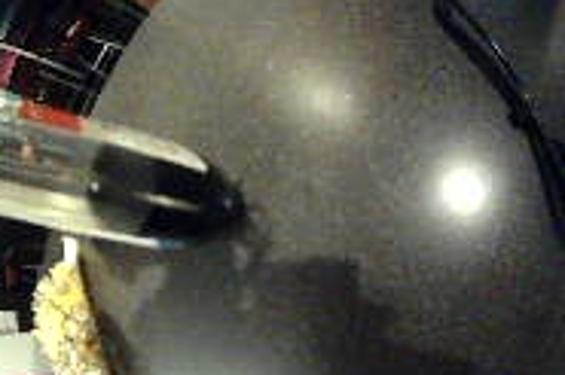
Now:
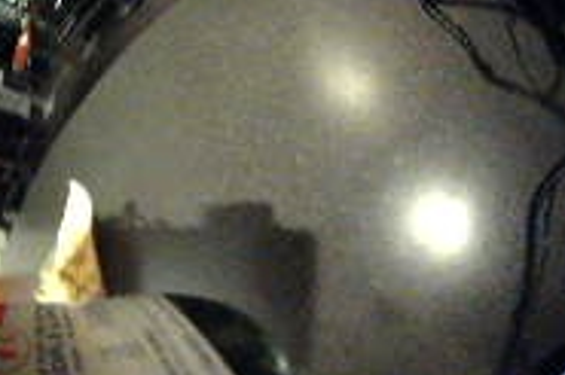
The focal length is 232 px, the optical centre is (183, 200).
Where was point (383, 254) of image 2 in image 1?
[276, 173]
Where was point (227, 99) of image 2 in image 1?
[146, 129]
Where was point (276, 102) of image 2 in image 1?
[172, 114]
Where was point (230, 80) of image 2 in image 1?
[146, 116]
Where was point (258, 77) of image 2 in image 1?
[160, 105]
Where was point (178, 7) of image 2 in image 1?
[114, 83]
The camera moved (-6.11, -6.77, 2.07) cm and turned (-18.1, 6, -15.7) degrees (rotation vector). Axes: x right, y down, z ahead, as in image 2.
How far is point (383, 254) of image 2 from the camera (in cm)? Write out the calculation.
In image 1: (276, 173)
Lens distortion: too large to triangulate
Depth ≈ 9.5 cm
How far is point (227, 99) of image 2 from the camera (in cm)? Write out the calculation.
In image 1: (146, 129)
Lens distortion: too large to triangulate
Depth ≈ 16.2 cm
